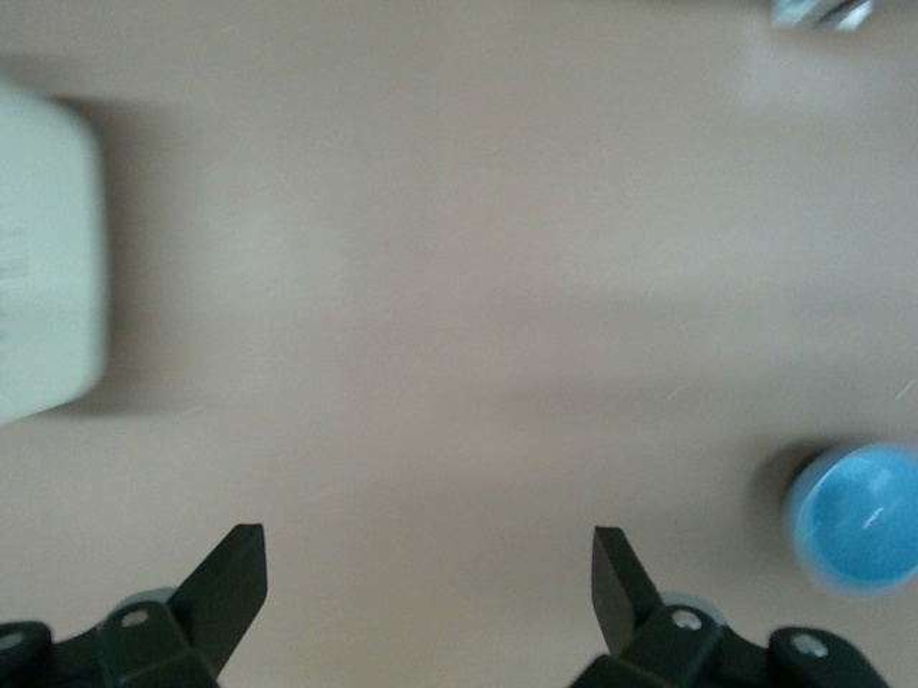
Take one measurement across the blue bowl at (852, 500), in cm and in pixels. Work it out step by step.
Real span ≈ 12.5 cm
Opposite edges: (852, 449), (852, 591)
Span in the image = 591 − 449 = 142 px
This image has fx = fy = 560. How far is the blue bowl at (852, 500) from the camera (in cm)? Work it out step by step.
Distance = focal length × real span ÷ span in the image = 560 × 12.5 ÷ 142 = 49.3 cm
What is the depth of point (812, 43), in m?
0.500
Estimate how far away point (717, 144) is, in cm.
50.4
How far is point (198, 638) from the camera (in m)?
0.114
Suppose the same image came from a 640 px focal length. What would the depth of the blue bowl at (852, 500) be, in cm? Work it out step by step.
Distance = focal length × real span ÷ span in the image = 640 × 12.5 ÷ 142 = 56.3 cm
